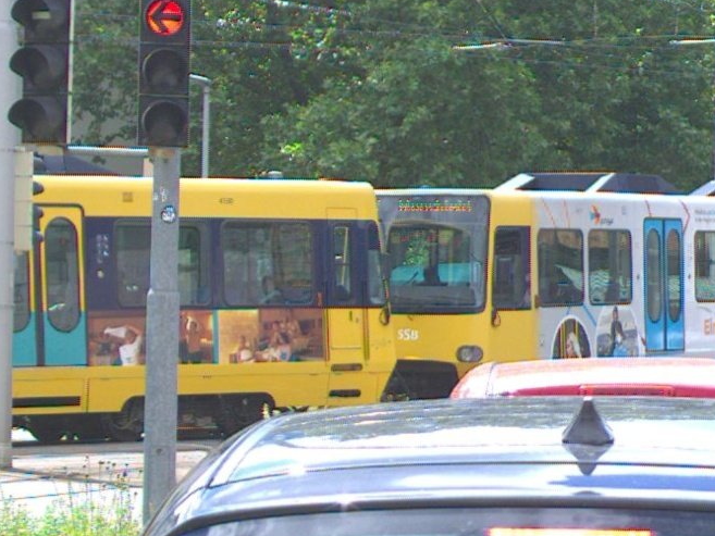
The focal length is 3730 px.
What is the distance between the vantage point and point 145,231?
48059 mm

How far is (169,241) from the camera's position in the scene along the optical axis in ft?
158

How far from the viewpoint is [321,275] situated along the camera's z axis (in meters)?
50.6

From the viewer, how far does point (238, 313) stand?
4883 centimetres

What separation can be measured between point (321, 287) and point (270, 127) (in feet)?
83.1

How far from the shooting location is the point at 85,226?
156ft

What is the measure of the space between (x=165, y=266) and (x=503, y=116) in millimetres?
25244

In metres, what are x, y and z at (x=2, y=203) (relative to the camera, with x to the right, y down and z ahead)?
(-4.38, -0.78, 46.65)

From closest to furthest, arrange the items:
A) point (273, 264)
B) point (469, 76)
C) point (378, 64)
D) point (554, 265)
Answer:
point (273, 264) < point (554, 265) < point (469, 76) < point (378, 64)

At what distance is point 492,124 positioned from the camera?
7277cm

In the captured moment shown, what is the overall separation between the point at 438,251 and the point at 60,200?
35.7 feet

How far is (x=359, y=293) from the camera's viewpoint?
165ft

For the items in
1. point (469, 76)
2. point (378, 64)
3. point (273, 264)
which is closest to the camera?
point (273, 264)

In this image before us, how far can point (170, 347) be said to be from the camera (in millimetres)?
48122

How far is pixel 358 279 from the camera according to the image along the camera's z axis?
164ft

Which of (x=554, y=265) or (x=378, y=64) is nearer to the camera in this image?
(x=554, y=265)

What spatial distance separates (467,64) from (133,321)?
78.1 feet

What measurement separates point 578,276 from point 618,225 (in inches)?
63.3

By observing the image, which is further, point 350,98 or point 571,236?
point 350,98

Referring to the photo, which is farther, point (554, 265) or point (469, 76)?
point (469, 76)

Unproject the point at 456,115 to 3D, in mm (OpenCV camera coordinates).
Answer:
(1882, -2858, 70743)

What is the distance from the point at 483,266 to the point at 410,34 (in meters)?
18.7

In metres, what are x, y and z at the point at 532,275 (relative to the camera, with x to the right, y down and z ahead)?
(2.47, 0.11, 52.73)
